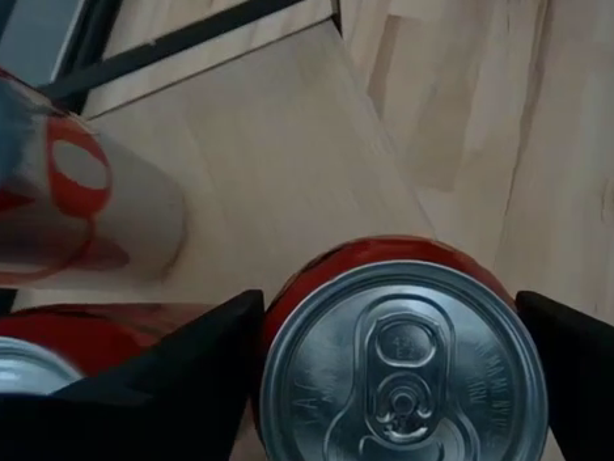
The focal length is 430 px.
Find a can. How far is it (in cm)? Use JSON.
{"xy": [403, 381], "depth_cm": 7.9}
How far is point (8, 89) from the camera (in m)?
0.106
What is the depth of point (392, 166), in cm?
21.5
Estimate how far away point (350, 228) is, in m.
0.210
